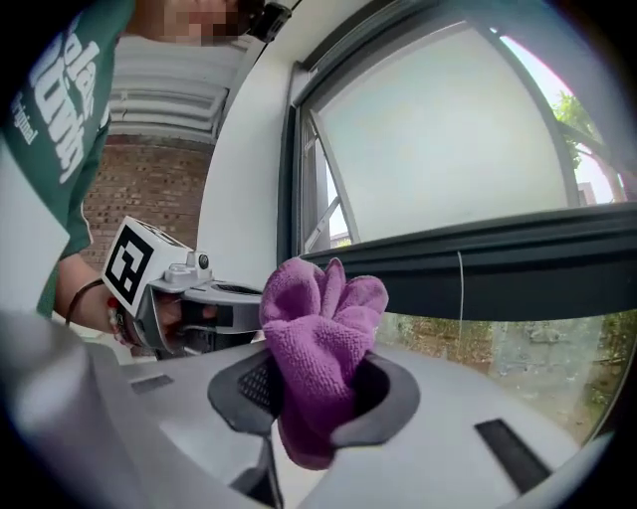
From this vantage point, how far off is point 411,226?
36.9 cm
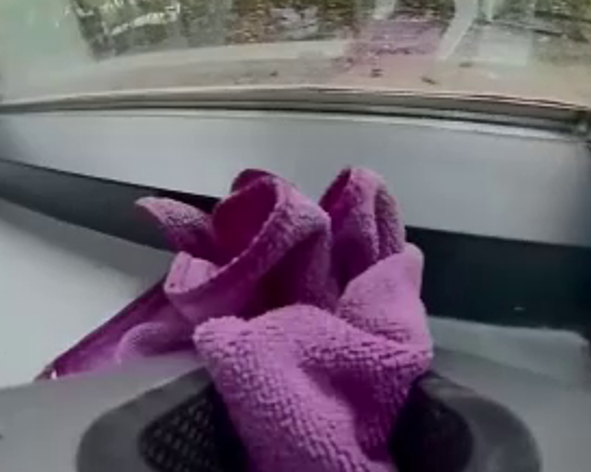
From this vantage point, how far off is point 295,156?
13.3 cm
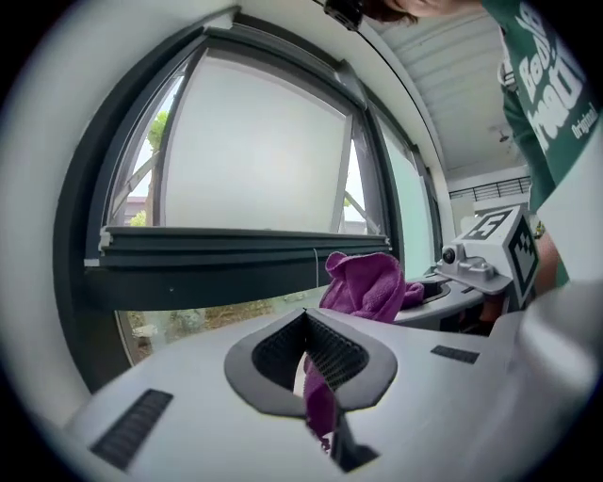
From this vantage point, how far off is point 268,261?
25.8 cm
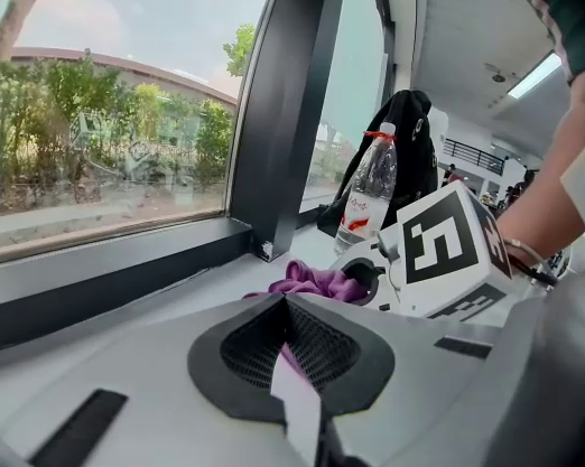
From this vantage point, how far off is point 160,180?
19.8 cm
